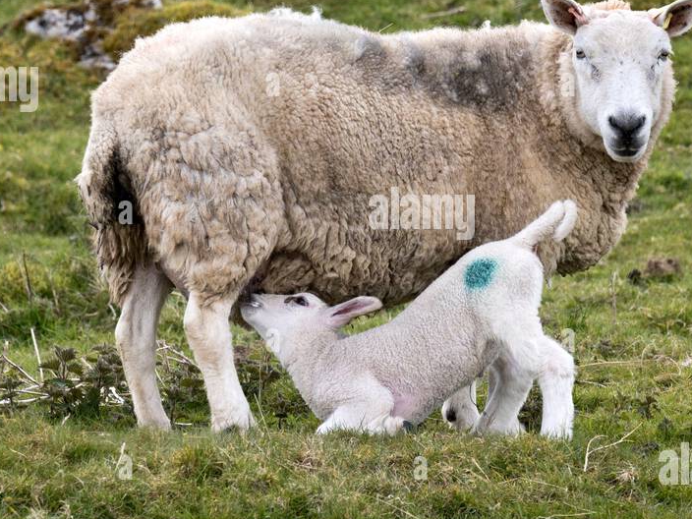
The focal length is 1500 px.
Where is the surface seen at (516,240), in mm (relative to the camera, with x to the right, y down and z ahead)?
(880, -99, 7696)

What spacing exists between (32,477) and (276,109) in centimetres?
227

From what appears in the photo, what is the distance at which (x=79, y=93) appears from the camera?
15.5 meters

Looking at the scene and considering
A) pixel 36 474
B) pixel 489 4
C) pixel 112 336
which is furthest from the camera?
pixel 489 4

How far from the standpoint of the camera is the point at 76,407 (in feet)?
27.3

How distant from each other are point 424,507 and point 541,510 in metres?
0.53

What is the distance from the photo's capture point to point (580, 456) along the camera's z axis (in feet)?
23.8

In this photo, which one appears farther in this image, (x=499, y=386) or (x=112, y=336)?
(x=112, y=336)

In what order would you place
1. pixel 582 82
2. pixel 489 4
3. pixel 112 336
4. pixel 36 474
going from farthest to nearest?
1. pixel 489 4
2. pixel 112 336
3. pixel 582 82
4. pixel 36 474

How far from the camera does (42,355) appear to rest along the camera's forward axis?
9.82 m

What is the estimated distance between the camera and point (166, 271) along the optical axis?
7764 mm

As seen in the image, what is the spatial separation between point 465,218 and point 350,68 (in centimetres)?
102

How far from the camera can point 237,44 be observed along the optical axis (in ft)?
25.9

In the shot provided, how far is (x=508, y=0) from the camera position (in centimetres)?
1649

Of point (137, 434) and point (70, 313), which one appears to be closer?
point (137, 434)

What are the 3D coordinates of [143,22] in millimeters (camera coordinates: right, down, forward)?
(-2151, -2520, 16020)

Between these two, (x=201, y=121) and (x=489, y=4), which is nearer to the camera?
(x=201, y=121)

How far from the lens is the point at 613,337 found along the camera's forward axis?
9806 millimetres

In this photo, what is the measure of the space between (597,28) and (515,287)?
5.34ft

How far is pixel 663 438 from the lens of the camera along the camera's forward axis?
784 centimetres

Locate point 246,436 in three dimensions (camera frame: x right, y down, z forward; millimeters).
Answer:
(-478, 852, 7221)

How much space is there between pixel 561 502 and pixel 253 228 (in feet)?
6.82

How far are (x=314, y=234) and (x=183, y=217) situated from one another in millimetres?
731
